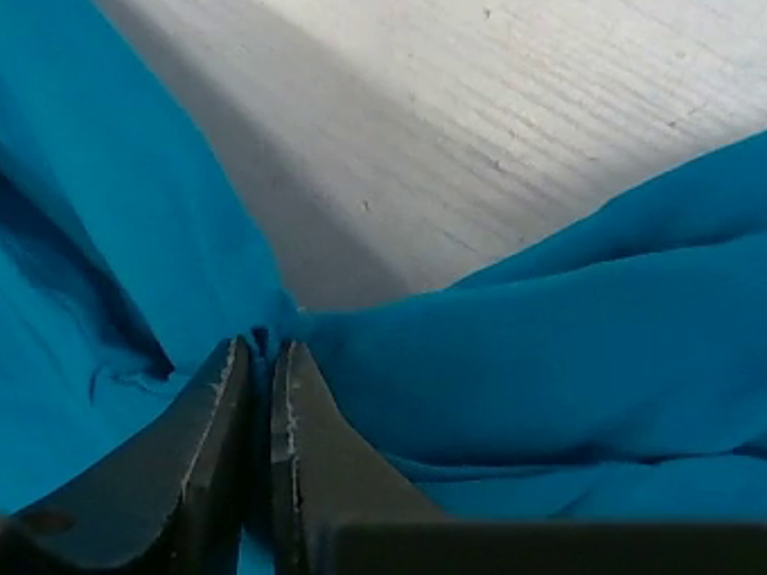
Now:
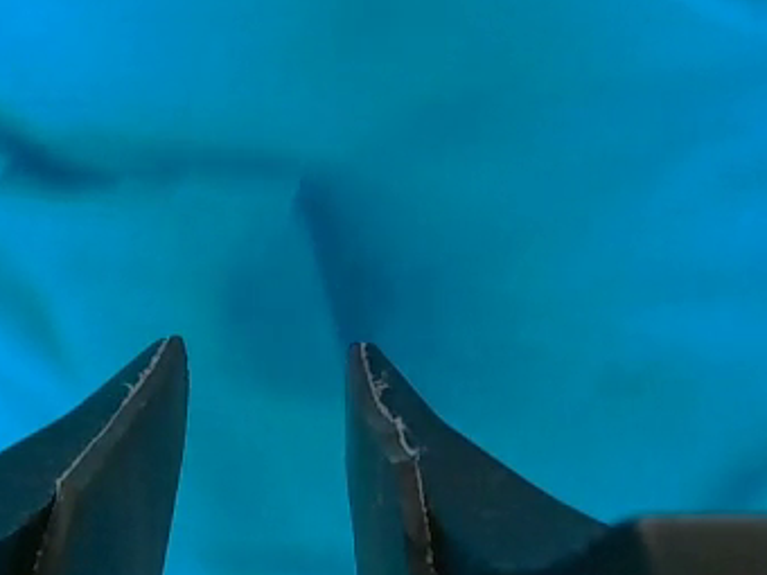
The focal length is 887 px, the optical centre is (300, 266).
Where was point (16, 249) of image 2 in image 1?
hidden
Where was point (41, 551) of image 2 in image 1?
on the gripper
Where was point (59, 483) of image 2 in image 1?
on the gripper
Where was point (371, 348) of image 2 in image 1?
on the gripper
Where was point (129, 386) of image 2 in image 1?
on the gripper
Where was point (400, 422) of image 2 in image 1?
on the gripper
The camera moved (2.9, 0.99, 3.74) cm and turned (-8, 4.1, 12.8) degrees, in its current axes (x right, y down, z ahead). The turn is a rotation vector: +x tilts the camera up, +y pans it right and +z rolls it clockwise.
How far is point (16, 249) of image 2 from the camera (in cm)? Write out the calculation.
In image 1: hidden, so can't triangulate
Depth ≈ 19.9 cm
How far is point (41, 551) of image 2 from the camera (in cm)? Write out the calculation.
In image 1: it moves with the camera, so can't triangulate
Depth ≈ 7.1 cm
